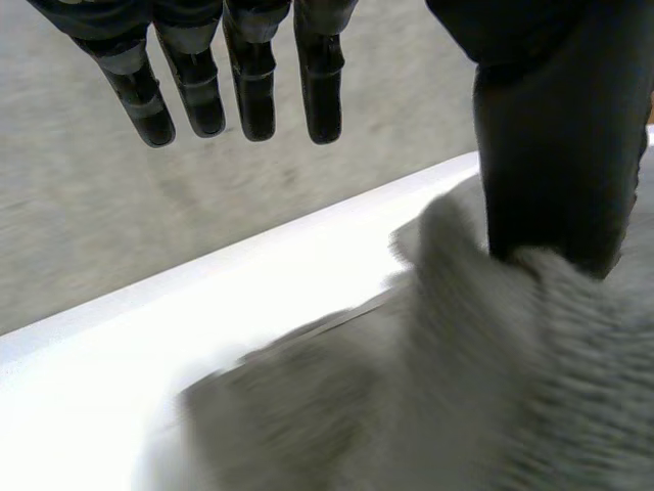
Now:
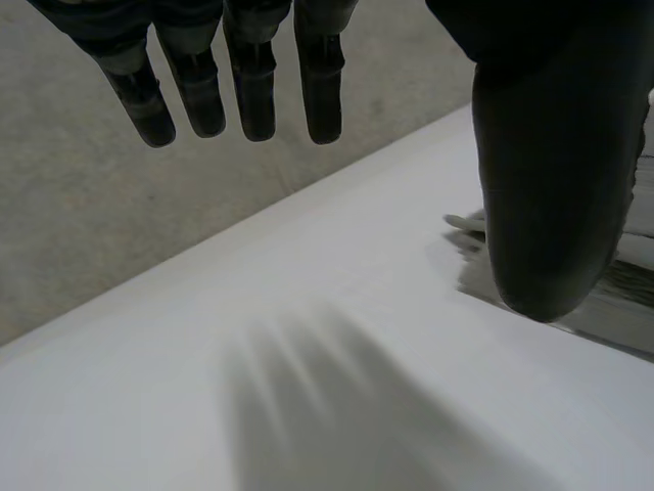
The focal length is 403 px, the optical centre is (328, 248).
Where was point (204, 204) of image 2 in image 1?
[61, 268]
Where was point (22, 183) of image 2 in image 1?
out of view
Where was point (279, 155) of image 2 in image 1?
[169, 218]
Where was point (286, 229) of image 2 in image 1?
[154, 308]
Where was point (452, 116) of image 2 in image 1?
[369, 193]
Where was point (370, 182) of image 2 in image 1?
[269, 257]
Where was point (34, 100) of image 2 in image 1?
out of view
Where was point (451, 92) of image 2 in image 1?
[370, 169]
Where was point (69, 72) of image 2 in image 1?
out of view
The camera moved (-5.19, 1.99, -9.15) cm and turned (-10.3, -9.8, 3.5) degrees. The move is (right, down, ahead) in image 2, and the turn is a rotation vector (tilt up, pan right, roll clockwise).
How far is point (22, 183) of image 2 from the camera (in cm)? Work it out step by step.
In image 1: out of view, so can't triangulate
Estimated depth: about 55.6 cm
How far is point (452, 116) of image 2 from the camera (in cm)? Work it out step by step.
In image 1: (369, 193)
Lens distortion: small
Without the rotation = (369, 193) rotated by (10.3, 9.8, -3.5) degrees = (438, 108)
Shift in x = 438 - 452 = -14 px
Pixels from centre = 438 - 328 = 110 px
Depth = (focal length * move right - pixels from centre * move ahead) / shift = (403 * (-5.19) - 110 * (-9.15)) / (-14) = (-2091.57 - (-1006.5)) / (-14) = -1085.07 / (-14) = 77.5 cm
